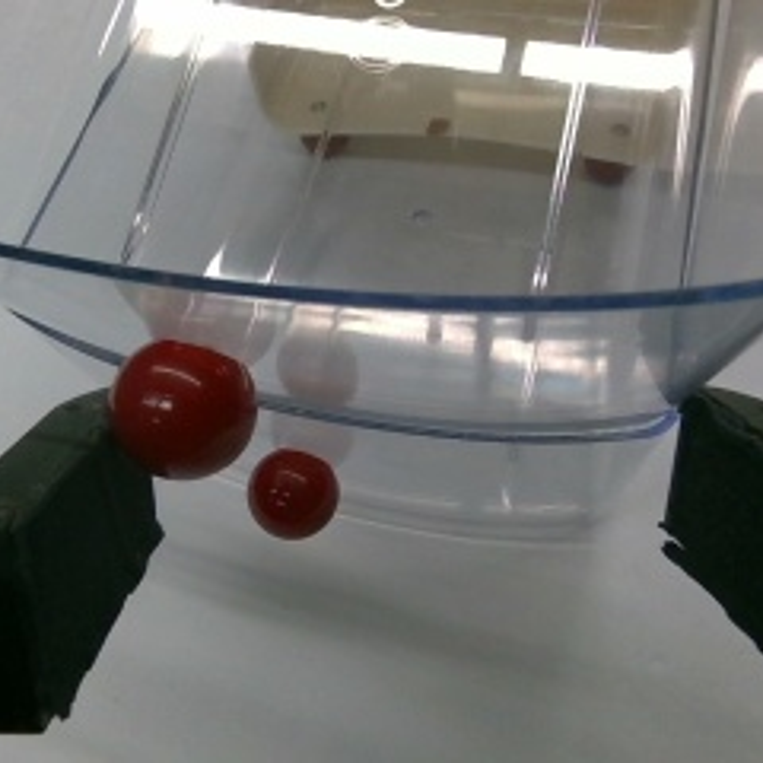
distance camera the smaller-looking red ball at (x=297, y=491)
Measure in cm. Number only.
12.8
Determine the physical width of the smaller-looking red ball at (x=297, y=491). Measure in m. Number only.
0.017
